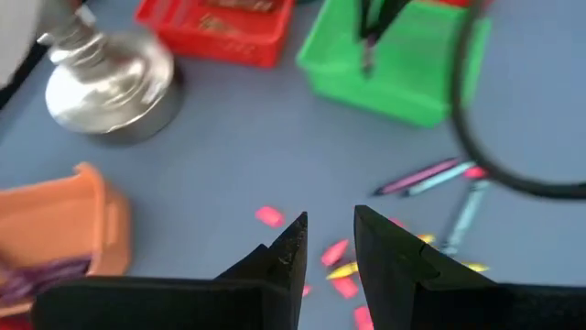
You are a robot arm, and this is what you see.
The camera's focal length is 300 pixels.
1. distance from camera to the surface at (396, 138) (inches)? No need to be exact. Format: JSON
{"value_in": 12}
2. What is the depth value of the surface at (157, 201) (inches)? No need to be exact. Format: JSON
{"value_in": 11}
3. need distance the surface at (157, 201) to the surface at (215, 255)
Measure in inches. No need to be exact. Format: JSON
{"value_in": 3}
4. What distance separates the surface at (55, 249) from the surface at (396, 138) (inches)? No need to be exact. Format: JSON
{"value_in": 13}
